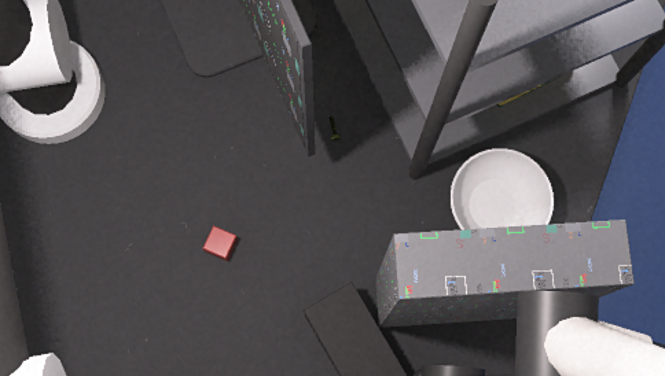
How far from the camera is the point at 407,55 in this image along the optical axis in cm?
101.4

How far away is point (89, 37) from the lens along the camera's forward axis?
47.61 inches

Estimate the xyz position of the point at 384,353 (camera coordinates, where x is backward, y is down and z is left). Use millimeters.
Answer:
(-1068, 179, -56)

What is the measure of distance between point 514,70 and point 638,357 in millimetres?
428

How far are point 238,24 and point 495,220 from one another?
392 millimetres

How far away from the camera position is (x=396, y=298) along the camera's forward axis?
0.860 m

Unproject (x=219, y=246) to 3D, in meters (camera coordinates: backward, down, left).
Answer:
(-1.126, 0.066, 0.129)

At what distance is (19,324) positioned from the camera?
0.769m

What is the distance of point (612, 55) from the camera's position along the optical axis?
3.972 ft

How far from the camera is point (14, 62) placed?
990 mm

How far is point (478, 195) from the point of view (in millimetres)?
1167

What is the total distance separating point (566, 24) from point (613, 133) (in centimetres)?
38.3

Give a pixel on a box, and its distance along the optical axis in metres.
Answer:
(355, 343), 1.070 metres

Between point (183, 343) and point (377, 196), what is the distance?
281 millimetres

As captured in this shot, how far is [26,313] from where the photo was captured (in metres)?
1.137
